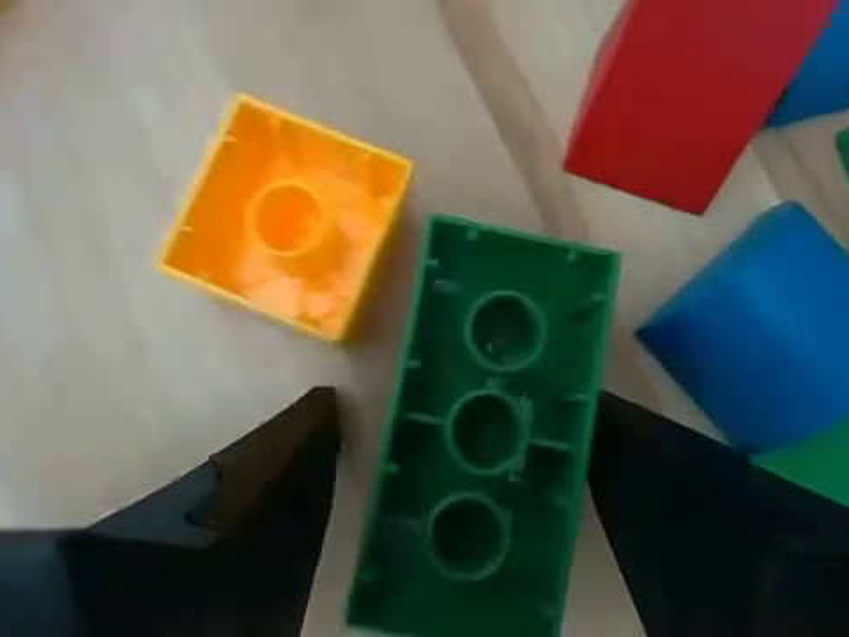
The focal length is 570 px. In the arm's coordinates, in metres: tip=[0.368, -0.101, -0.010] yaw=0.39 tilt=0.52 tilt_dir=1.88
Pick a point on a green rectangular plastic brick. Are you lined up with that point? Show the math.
Green rectangular plastic brick: pixel (481, 425)
Where the gripper would land: (464, 424)
Error right in the picture ≈ -0.001 m
Error up in the picture ≈ -0.001 m
Picture right, in the arm's axes = (cos(yaw), sin(yaw)) = (cos(0.39), sin(0.39)) = (0.925, 0.380)
Picture up, in the arm's axes = (-sin(yaw), cos(yaw)) = (-0.380, 0.925)
Move = error right × picture right + error up × picture up = -0.001 × (0.925, 0.380) + (-0.001) × (-0.380, 0.925) = (-0.001, -0.001) m
Target = tip + move = (0.368, -0.101) + (-0.001, -0.001) = (0.367, -0.102) m
Length of the move = √((-0.001)² + (-0.001)²) = 0.001 m
Lined up (within 0.02 m)? 0.001 < 0.02, so yes
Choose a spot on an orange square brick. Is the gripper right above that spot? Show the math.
Orange square brick: pixel (289, 216)
Where the gripper would land: (464, 424)
Error right in the picture ≈ -0.032 m
Error up in the picture ≈ 0.036 m
Picture right, in the arm's axes = (cos(yaw), sin(yaw)) = (cos(0.39), sin(0.39)) = (0.925, 0.380)
Picture up, in the arm's axes = (-sin(yaw), cos(yaw)) = (-0.380, 0.925)
Move = error right × picture right + error up × picture up = -0.032 × (0.925, 0.380) + 0.036 × (-0.380, 0.925) = (-0.043, 0.021) m
Target = tip + move = (0.368, -0.101) + (-0.043, 0.021) = (0.325, -0.080) m
Length of the move = √((-0.043)² + 0.021²) = 0.048 m
Lined up (within 0.02 m)? 0.048 ≥ 0.02, so no
